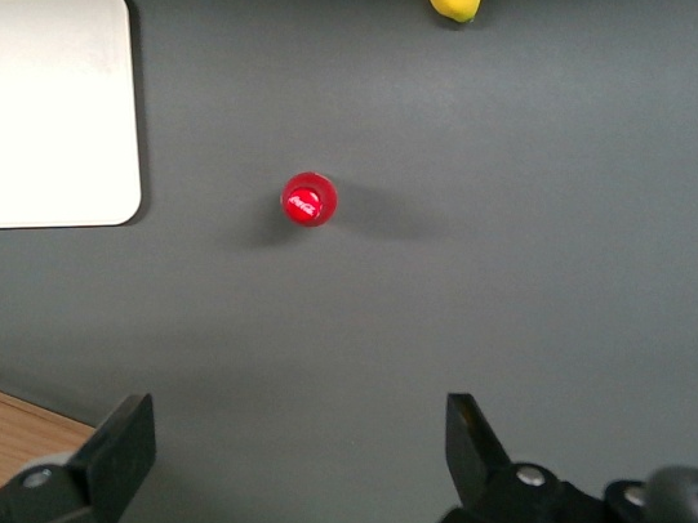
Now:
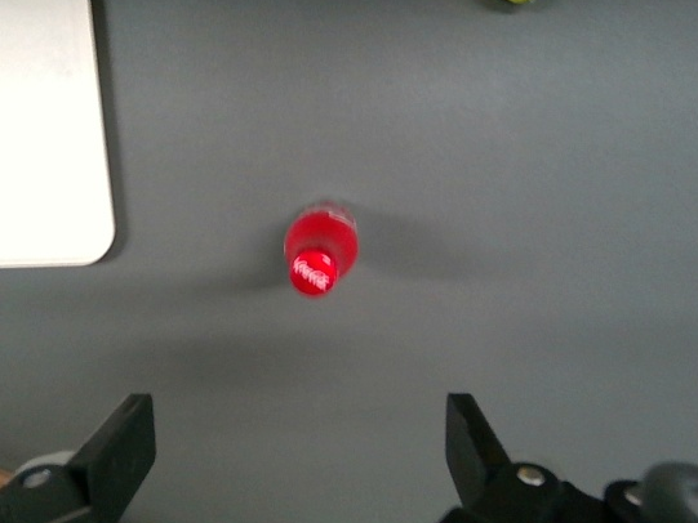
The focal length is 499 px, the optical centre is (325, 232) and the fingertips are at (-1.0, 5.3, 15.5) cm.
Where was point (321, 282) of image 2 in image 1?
[310, 210]
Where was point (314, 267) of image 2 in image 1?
[305, 201]
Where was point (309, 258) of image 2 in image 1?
[300, 194]
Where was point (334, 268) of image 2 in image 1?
[320, 204]
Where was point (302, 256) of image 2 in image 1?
[296, 193]
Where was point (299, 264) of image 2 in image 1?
[294, 198]
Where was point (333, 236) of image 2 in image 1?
[319, 184]
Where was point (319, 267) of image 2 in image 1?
[308, 201]
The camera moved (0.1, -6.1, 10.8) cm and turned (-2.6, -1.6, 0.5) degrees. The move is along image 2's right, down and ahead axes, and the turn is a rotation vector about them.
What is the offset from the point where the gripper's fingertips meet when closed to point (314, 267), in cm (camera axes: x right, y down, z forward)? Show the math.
Match in image 1: (305, 201)
Lens distortion: small
With the camera's turn undone = (305, 201) rotated by (2.6, 1.6, -0.5) degrees = (319, 178)
Shift in y = 178 - 267 = -89 px
Pixels from centre = 178 - 232 = -54 px
Depth = (focal length * move down - pixels from centre * move ahead) / shift = (499 * (-6.1) - (-54) * 10.8) / (-89) = (-3043.9 - (-583.2)) / (-89) = -2460.7 / (-89) = 27.6 cm
Right of the camera = (x - centre x) * depth / focal length = (314 - 325) * 27.6 / 499 = -0.6 cm
Down from the camera = (y - centre y) * depth / focal length = (267 - 232) * 27.6 / 499 = 1.9 cm
From the fingertips = (right, down, depth) - fingertips = (-0.6, 1.9, 27.6) - (-1.0, 5.3, 15.5) = (0.4, -3.4, 12.1) cm
Between the fingers? no
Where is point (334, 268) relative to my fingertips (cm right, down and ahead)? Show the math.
Match in image 1: (320, 204)
Lens distortion: small
With the camera's turn undone = (320, 204) rotated by (2.6, 1.6, -0.5) degrees = (334, 181)
Shift in y = 181 - 268 = -87 px
Pixels from centre = 181 - 232 = -51 px
Depth = (focal length * move down - pixels from centre * move ahead) / shift = (499 * (-6.1) - (-51) * 10.8) / (-87) = (-3043.9 - (-550.8)) / (-87) = -2493.1 / (-87) = 28.7 cm
Right of the camera = (x - centre x) * depth / focal length = (334 - 325) * 28.7 / 499 = 0.5 cm
Down from the camera = (y - centre y) * depth / focal length = (268 - 232) * 28.7 / 499 = 2.1 cm
From the fingertips = (right, down, depth) - fingertips = (0.5, 2.1, 28.7) - (-1.0, 5.3, 15.5) = (1.5, -3.2, 13.2) cm
Between the fingers? no
